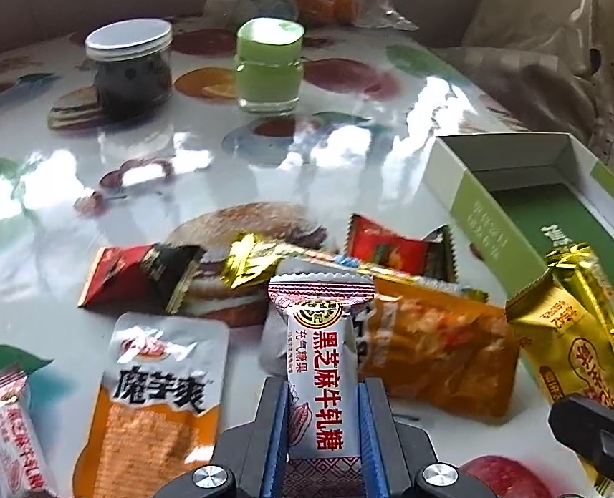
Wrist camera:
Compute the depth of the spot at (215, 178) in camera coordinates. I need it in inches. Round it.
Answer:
11 inches.
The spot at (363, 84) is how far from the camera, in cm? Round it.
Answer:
39 centimeters.
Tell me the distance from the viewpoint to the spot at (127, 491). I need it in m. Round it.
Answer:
0.14 meters.
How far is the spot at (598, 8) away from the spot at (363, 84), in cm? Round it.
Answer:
44 centimeters.
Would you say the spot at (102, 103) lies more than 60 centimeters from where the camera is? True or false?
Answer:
False.
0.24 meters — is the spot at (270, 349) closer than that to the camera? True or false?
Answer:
True.
